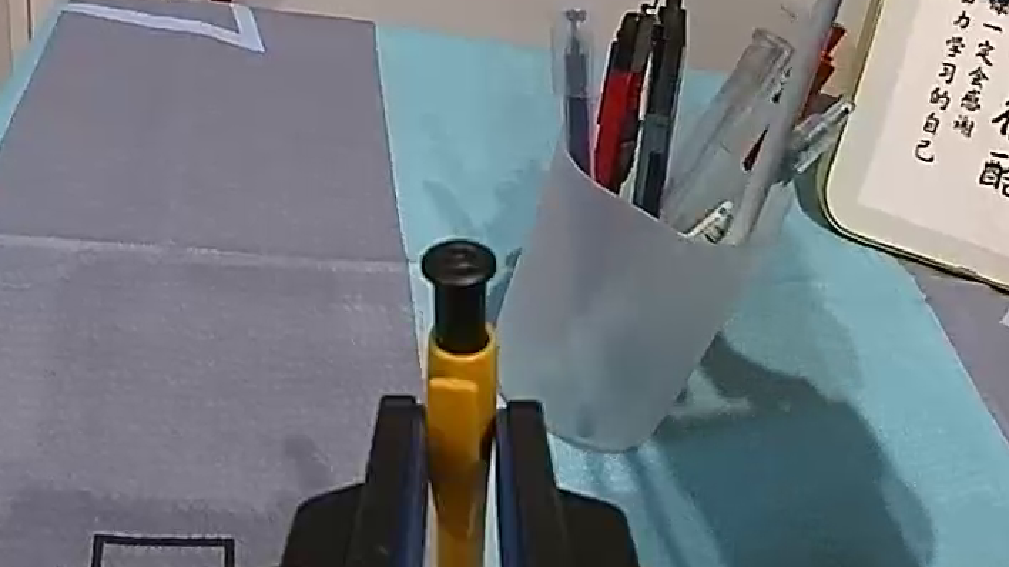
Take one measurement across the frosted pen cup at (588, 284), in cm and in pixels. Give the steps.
Real size ≈ 6.4 cm
Endpoints: (519, 259), (717, 331)
Size in pixels = √((717 - 519)² + (331 - 259)²) = 211 px
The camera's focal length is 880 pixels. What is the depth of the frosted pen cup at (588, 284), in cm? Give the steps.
Distance = focal length × real size / size in pixels = 880 × 6.4 / 211 = 26.7 cm
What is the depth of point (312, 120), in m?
0.387
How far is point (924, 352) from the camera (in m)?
0.356
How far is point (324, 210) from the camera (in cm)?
34.0
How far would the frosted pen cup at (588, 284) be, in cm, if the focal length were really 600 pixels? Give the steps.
Distance = focal length × real size / size in pixels = 600 × 6.4 / 211 = 18.2 cm
